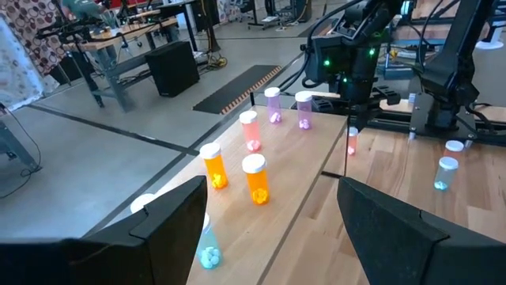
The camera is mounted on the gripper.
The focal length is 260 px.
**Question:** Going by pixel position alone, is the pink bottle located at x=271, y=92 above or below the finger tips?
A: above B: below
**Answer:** A

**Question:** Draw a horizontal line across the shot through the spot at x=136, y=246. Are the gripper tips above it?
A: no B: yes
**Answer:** B

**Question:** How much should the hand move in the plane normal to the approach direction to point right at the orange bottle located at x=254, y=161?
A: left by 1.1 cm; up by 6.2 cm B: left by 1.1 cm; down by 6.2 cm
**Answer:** B

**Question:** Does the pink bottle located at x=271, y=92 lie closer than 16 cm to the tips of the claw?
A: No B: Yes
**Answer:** A

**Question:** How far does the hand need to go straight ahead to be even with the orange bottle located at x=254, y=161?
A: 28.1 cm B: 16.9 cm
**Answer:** B

